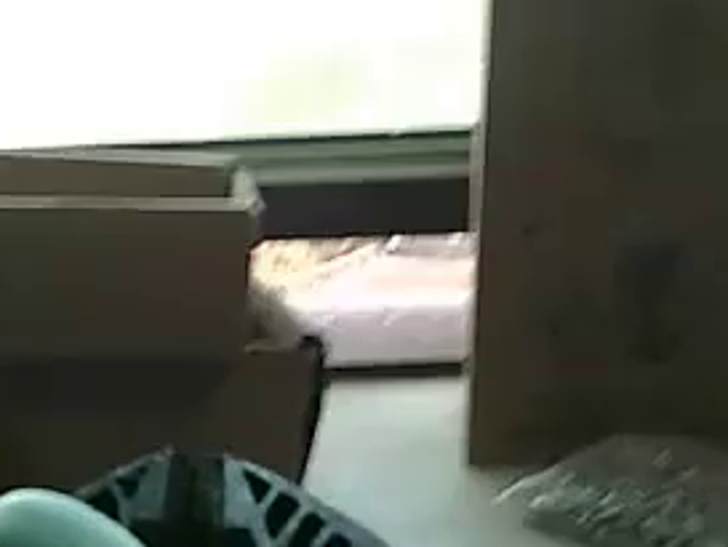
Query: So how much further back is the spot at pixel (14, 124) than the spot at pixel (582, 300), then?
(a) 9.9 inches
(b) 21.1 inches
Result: a
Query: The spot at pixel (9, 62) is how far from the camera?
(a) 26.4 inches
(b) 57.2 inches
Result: a
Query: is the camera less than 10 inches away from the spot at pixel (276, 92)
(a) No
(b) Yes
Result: a
